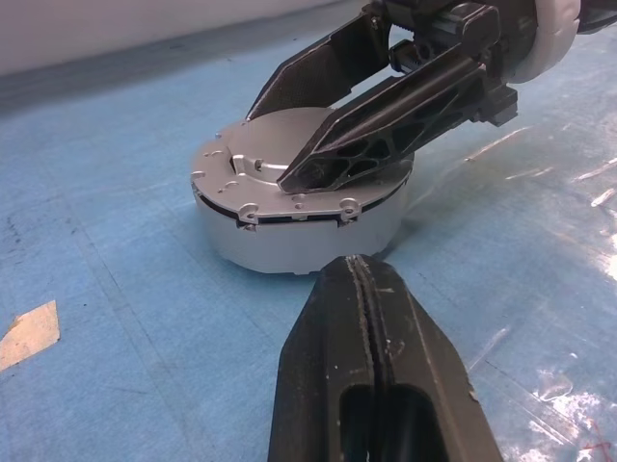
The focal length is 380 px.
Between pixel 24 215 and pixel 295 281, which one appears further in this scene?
pixel 24 215

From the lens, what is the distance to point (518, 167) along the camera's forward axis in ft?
0.71

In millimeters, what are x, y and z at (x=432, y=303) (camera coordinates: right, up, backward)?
(48, -27, -147)

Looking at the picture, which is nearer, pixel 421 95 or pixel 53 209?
pixel 421 95

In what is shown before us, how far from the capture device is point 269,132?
15.8cm

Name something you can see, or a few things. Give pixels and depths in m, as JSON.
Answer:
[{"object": "motor housing", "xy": [300, 242], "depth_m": 0.135}]

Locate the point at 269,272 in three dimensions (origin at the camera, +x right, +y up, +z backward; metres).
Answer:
(-0.015, -0.015, -0.146)

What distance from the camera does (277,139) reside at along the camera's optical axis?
0.504 ft

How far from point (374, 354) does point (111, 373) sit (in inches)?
4.23

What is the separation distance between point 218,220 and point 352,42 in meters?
0.10

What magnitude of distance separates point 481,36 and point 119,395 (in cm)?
16.5

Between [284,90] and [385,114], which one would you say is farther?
[284,90]

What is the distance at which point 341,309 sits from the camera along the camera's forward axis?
70mm

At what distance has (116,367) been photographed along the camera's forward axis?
0.13 meters

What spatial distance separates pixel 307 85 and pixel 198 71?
280mm

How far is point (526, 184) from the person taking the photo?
0.20 m

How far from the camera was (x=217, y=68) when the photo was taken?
0.41m

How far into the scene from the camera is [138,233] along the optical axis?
0.19 metres
